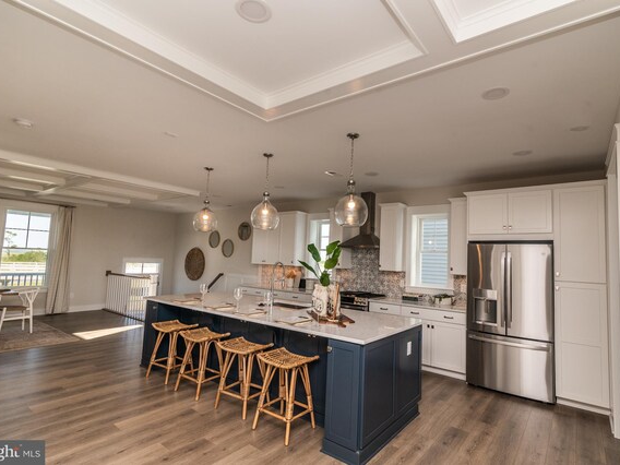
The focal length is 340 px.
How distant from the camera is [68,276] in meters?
8.41

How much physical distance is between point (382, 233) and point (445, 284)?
1268 millimetres

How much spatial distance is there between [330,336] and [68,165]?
15.4 feet

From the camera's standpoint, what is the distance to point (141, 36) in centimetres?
213

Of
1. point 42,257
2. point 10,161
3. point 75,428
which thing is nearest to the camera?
point 75,428

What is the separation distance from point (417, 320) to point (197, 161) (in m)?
3.44

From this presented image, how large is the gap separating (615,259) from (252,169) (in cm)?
430

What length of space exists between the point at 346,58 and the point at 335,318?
7.40 feet

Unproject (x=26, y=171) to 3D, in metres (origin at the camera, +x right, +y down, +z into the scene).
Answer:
(-4.53, -0.97, 5.63)

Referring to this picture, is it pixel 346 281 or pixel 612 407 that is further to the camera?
pixel 346 281

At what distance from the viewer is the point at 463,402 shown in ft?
12.4

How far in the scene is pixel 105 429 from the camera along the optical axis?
2954 millimetres

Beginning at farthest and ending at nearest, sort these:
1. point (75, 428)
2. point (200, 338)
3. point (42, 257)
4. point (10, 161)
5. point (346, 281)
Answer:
point (42, 257) → point (346, 281) → point (10, 161) → point (200, 338) → point (75, 428)

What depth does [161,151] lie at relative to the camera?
4.32 m

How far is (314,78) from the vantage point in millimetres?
2600

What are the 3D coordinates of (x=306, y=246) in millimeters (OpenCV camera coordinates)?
(-72, 278, 7004)

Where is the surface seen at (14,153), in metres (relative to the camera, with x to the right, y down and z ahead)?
(-3.87, -1.04, 4.63)

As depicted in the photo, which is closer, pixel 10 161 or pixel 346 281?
pixel 10 161

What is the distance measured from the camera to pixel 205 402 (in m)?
3.58

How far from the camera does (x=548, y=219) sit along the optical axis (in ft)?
13.1

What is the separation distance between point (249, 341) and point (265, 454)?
1.33 m

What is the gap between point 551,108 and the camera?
2.71 metres

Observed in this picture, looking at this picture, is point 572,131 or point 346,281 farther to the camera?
point 346,281
